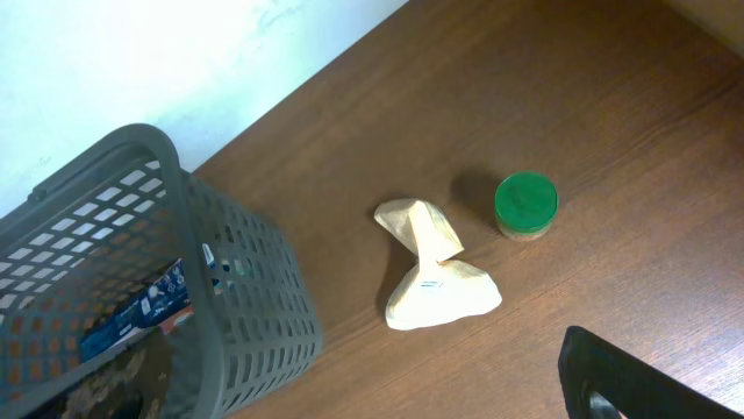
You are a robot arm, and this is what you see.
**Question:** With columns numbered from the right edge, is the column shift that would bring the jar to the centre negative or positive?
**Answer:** positive

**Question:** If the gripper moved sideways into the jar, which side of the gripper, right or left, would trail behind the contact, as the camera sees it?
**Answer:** left

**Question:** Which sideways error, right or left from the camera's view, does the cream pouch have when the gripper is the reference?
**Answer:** right

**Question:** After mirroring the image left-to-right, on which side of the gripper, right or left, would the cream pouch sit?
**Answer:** left

